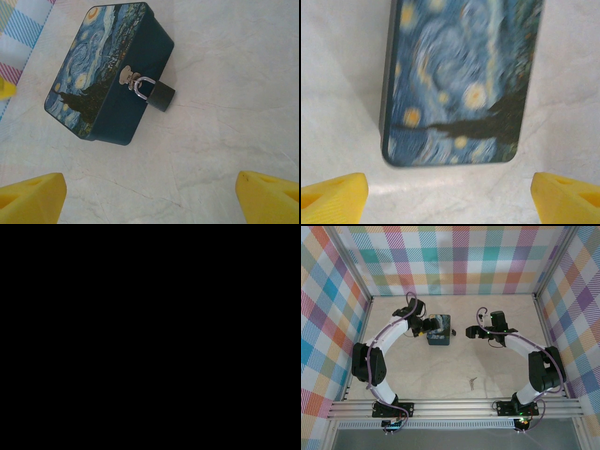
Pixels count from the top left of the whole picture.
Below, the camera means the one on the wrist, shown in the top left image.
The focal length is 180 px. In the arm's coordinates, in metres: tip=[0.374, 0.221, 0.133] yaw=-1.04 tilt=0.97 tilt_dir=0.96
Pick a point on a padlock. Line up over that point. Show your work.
Padlock: pixel (161, 97)
Going straight down, the gripper lands at: (211, 183)
Gap right in the image ~ -0.041 m
Gap up in the image ~ 0.100 m
Image right, in the arm's axes = (cos(yaw), sin(yaw)) = (cos(-1.04), sin(-1.04)) = (0.506, -0.862)
Image up, in the arm's axes = (-sin(yaw), cos(yaw)) = (0.862, 0.506)
Move = gap right * image right + gap up * image up = -0.041 * (0.506, -0.862) + 0.100 * (0.862, 0.506) = (0.065, 0.086) m
New position = tip + move = (0.374, 0.221) + (0.065, 0.086) = (0.439, 0.307) m
Distance to move = sqrt(0.065**2 + 0.086**2) = 0.108 m
Lined up to begin with (within 0.02 m)? 0.108 >= 0.02, so no
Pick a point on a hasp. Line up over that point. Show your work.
Hasp: pixel (126, 77)
Going straight down, the gripper lands at: (211, 183)
Gap right in the image ~ -0.064 m
Gap up in the image ~ 0.114 m
Image right, in the arm's axes = (cos(yaw), sin(yaw)) = (cos(-1.04), sin(-1.04)) = (0.506, -0.862)
Image up, in the arm's axes = (-sin(yaw), cos(yaw)) = (0.862, 0.506)
Move = gap right * image right + gap up * image up = -0.064 * (0.506, -0.862) + 0.114 * (0.862, 0.506) = (0.066, 0.113) m
New position = tip + move = (0.374, 0.221) + (0.066, 0.113) = (0.440, 0.334) m
Distance to move = sqrt(0.066**2 + 0.113**2) = 0.131 m
Lined up to begin with (within 0.02 m)? 0.131 >= 0.02, so no
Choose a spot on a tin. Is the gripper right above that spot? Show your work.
Tin: pixel (100, 70)
Going straight down, the gripper lands at: (211, 183)
Gap right in the image ~ -0.092 m
Gap up in the image ~ 0.127 m
Image right, in the arm's axes = (cos(yaw), sin(yaw)) = (cos(-1.04), sin(-1.04)) = (0.506, -0.862)
Image up, in the arm's axes = (-sin(yaw), cos(yaw)) = (0.862, 0.506)
Move = gap right * image right + gap up * image up = -0.092 * (0.506, -0.862) + 0.127 * (0.862, 0.506) = (0.063, 0.144) m
New position = tip + move = (0.374, 0.221) + (0.063, 0.144) = (0.437, 0.365) m
Distance to move = sqrt(0.063**2 + 0.144**2) = 0.157 m
Lined up (within 0.02 m)? 0.157 >= 0.02, so no
